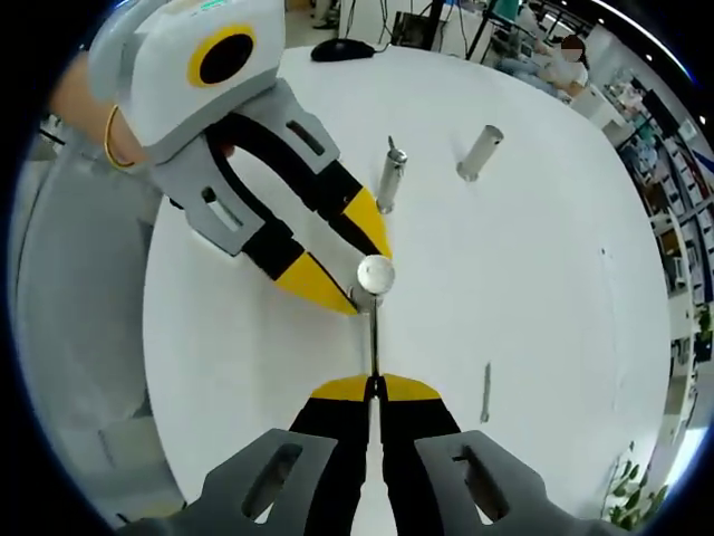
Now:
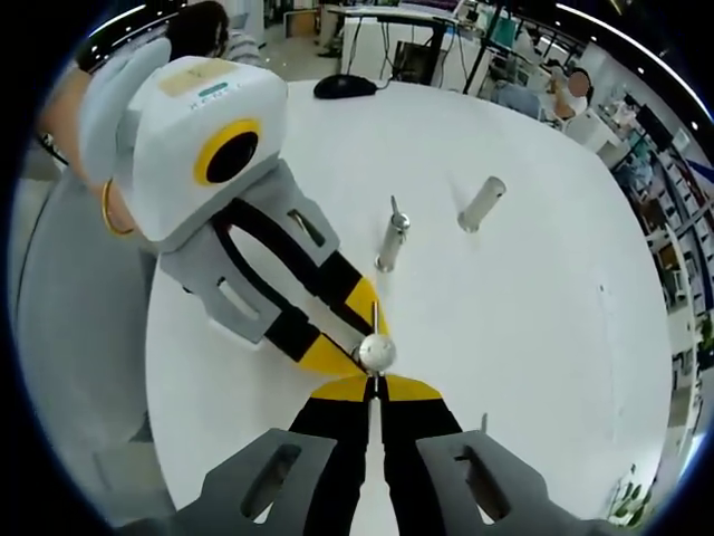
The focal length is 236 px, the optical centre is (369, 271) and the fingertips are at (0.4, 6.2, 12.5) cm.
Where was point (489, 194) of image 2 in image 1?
[487, 142]
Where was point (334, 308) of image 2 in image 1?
[331, 222]
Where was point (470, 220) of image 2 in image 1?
[469, 168]
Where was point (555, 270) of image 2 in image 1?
[555, 224]
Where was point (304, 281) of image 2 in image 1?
[301, 194]
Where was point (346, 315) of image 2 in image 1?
[344, 228]
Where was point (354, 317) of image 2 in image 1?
[352, 230]
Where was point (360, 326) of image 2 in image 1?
[359, 243]
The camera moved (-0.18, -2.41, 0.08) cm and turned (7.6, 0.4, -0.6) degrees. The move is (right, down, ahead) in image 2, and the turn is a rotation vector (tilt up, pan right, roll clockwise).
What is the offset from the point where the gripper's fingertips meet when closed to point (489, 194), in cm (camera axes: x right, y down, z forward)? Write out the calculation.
In image 1: (487, 142)
Lens distortion: too large to triangulate
Estimated depth ≈ 18.4 cm
Right of the camera ≈ 10.8 cm
Down from the camera ≈ -6.9 cm
Offset = (right, down, depth) - fingertips = (10.8, -6.9, 18.4) - (0.4, 6.2, 12.5) = (10.4, -13.1, 5.9) cm
Is that point where the fingertips would close? no
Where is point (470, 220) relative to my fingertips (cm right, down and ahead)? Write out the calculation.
In image 1: (469, 168)
Lens distortion: too large to triangulate
Estimated depth ≈ 22.2 cm
Right of the camera ≈ 10.3 cm
Down from the camera ≈ -5.2 cm
Offset = (right, down, depth) - fingertips = (10.3, -5.2, 22.2) - (0.4, 6.2, 12.5) = (9.9, -11.4, 9.7) cm
Is that point where the fingertips would close? no
